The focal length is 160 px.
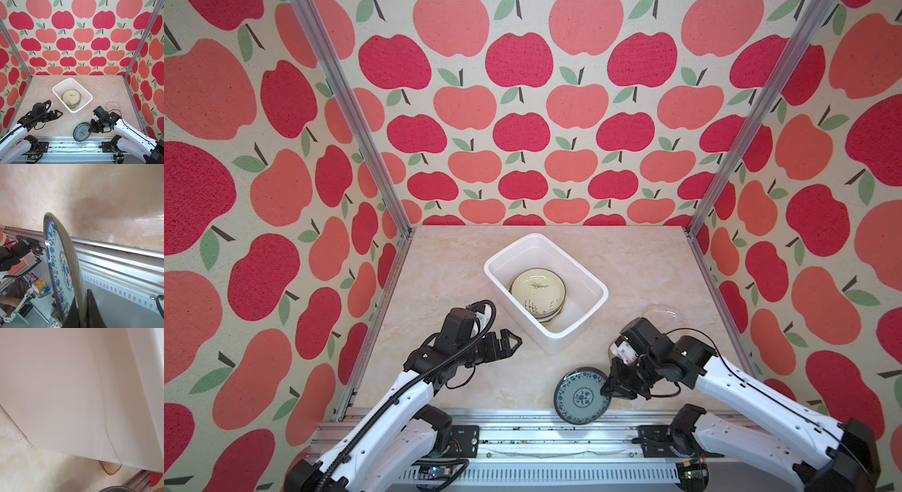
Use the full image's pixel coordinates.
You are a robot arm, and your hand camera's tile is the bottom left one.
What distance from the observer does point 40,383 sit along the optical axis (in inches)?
5.26

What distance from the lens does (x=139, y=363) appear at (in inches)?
3.42

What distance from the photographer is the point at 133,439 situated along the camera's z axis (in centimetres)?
13.1

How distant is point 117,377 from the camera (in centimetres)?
10.1

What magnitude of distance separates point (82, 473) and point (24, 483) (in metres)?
0.156

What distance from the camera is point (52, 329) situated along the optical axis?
0.322 feet

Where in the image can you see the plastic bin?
(52, 375)

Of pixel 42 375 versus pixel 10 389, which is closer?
pixel 42 375

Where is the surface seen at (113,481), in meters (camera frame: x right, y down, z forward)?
(0.080, 0.183, 0.468)

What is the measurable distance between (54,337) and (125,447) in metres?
0.093

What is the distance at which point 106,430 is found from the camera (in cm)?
13.7

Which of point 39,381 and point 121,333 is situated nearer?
point 121,333

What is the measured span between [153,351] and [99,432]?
7.3 centimetres

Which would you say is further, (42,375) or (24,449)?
(24,449)

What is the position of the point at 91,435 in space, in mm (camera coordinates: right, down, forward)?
(7, 21, 150)

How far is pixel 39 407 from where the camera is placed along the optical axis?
0.158 metres

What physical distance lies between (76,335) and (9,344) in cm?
5.9

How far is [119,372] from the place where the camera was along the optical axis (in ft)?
0.325
